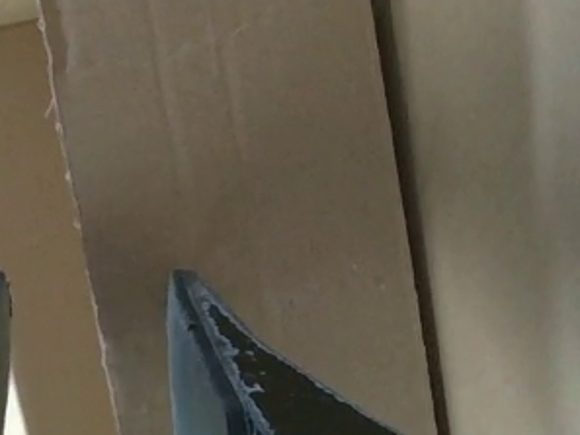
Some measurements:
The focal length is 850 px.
> How far is the spot at pixel (170, 396) from where the picture was taken? Report lengths in m. No need to be exact.
0.15m
> The spot at pixel (262, 369) — depth? Report lengths in m. No need to be exact.
0.10m
> Is the spot at pixel (165, 324) nearer the camera than the spot at pixel (407, 277) is? Answer yes or no.
yes
> What distance is the spot at pixel (268, 258) from the camera at? Report lengths in m. No need to be exact.
0.16m
> How far is the spot at pixel (338, 281) from me, looking through this camera? Report lengths in m. No need to be exact.
0.17m
> Give the 3D distance separating the spot at pixel (407, 277) and the spot at pixel (170, 396). Report lengths in m. No need to be exact.
0.05m
> The spot at pixel (577, 43) is how far from the camera? Report lengths in m. No need to be exact.
0.13m
